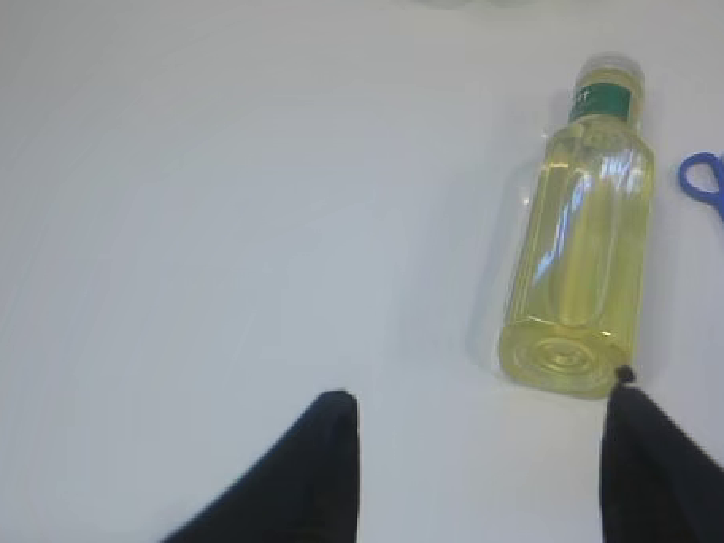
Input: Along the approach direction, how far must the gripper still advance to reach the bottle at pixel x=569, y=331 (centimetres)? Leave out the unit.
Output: 20.7
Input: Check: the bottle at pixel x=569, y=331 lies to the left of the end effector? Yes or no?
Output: No
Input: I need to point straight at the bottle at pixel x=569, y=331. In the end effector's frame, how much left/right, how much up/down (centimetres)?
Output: 4.1 right, 8.6 down
